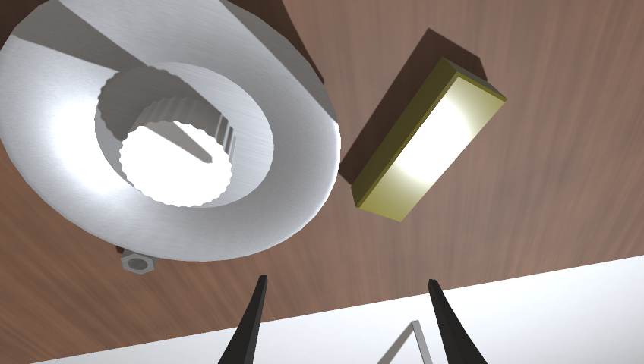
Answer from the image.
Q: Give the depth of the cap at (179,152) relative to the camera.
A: 16.4 cm
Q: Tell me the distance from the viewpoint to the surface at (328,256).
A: 26.4 cm
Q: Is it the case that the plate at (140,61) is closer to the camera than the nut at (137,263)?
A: yes
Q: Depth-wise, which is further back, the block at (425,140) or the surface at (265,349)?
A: the surface at (265,349)
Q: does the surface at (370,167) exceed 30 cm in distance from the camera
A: no
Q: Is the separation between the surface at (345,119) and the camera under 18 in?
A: yes
